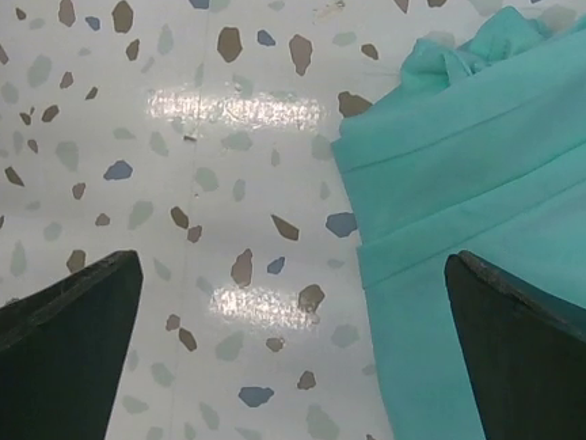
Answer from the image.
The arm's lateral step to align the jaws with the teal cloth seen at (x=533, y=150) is 96 mm to the right.
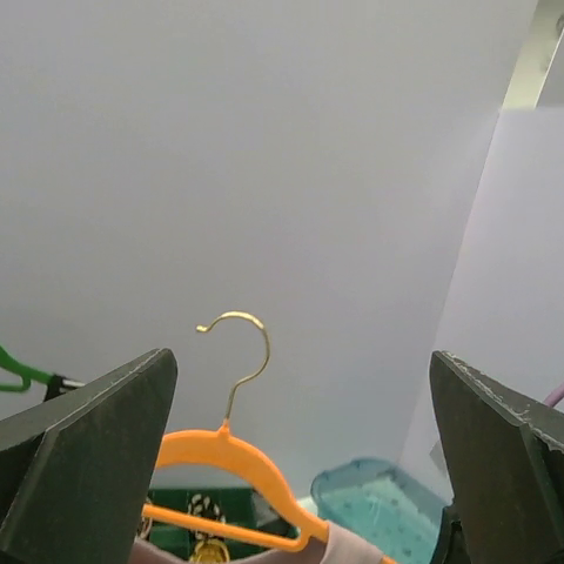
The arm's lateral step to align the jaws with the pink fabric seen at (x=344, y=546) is 20 mm to the right.
